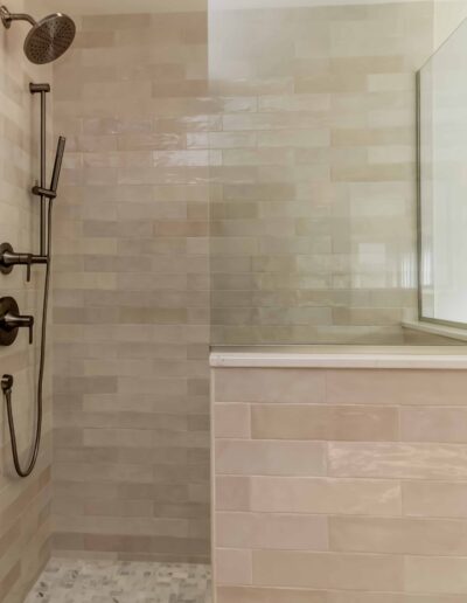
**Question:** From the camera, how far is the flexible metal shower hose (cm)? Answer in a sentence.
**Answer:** The distance between the camera and the flexible metal shower hose comes out to 271 centimetres.

